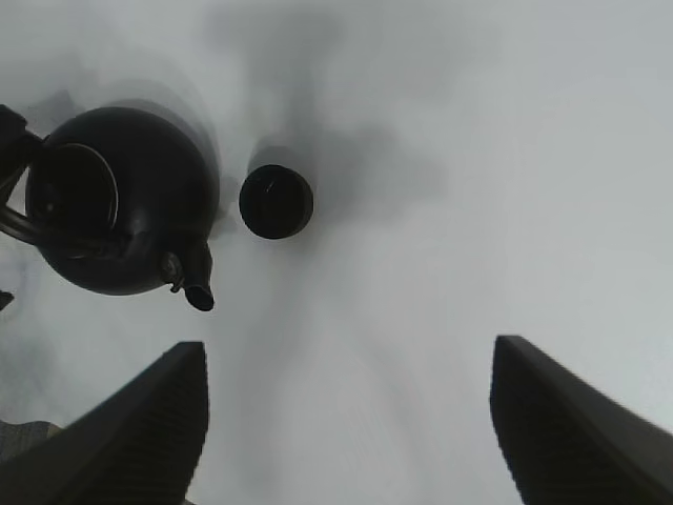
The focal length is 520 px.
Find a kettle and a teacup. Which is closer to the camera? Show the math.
Kettle: at (117, 201), depth ≈ 33.9 cm
Teacup: at (276, 201), depth ≈ 38.5 cm
Comparison: 33.9 < 38.5
Answer: kettle
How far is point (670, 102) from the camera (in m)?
0.315
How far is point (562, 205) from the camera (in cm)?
33.4
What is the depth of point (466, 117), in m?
0.353
